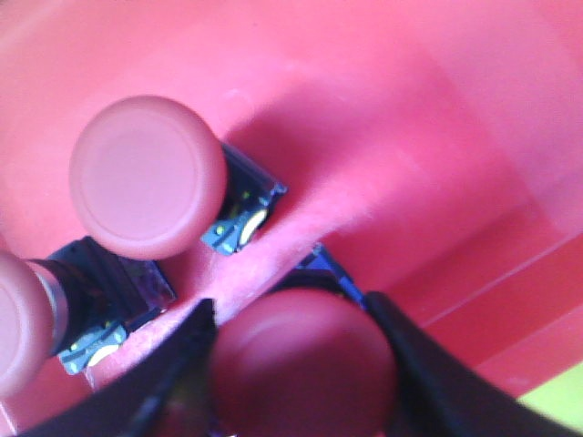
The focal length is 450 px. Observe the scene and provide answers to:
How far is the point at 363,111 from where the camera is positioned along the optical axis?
0.170 meters

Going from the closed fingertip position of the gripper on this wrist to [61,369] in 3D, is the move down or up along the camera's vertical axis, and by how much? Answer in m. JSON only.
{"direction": "down", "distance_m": 0.032}

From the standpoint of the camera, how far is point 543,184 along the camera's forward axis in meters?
0.159

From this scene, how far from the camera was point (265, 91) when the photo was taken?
17.7cm

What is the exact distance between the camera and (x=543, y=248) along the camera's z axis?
158 mm

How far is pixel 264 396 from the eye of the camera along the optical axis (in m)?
0.086

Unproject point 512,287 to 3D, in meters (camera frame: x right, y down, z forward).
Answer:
(0.076, 0.027, 0.154)

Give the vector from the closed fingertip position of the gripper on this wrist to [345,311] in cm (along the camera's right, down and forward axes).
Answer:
(0.8, -1.1, -2.8)

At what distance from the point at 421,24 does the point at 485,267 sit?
0.092 metres

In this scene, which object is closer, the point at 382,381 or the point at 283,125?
the point at 382,381

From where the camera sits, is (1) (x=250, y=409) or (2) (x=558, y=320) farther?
(2) (x=558, y=320)

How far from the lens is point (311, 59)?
174 millimetres

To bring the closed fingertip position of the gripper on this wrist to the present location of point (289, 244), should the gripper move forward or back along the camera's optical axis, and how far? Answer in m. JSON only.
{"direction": "forward", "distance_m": 0.056}

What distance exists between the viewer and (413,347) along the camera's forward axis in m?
0.086

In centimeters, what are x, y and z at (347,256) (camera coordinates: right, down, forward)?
(2.2, 1.8, 16.9)

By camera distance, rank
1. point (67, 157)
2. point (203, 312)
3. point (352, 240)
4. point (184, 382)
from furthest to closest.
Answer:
point (67, 157)
point (352, 240)
point (203, 312)
point (184, 382)

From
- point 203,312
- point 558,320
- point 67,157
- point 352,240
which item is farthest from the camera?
point 67,157

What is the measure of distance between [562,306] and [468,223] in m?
0.040

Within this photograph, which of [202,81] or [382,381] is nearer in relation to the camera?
[382,381]

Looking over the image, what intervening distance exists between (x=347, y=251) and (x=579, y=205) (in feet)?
0.267

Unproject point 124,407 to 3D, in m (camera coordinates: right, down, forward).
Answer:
(-0.025, 0.030, 0.068)

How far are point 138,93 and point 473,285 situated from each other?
5.91 inches

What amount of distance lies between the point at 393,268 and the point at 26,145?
6.33 inches

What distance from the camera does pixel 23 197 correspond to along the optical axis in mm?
193

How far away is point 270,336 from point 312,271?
6.9 centimetres

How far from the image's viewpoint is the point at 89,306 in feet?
0.448

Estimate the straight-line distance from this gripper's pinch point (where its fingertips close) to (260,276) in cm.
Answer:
5.9
